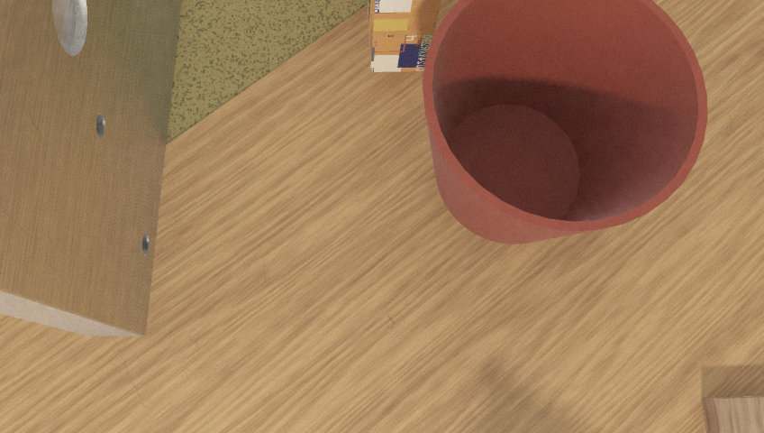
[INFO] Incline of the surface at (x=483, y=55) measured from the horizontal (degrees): 80°
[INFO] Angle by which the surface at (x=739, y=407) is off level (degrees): 0°
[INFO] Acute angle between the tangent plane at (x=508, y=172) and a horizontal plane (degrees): 0°
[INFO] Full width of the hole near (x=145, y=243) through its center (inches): 0.3 in
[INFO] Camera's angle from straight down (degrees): 15°
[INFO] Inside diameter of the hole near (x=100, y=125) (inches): 0.3 in
